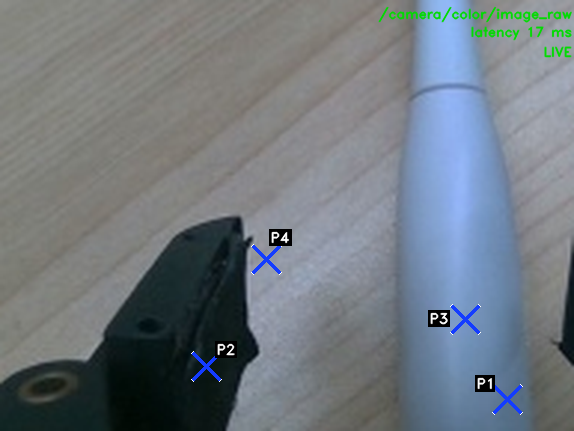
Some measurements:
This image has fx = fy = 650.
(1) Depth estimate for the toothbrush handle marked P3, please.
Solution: 11.6 cm
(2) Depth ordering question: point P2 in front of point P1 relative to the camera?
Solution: yes
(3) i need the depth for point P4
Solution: 14.9 cm
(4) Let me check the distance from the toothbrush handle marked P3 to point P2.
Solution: 5.6 cm
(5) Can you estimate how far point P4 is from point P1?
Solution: 6.2 cm
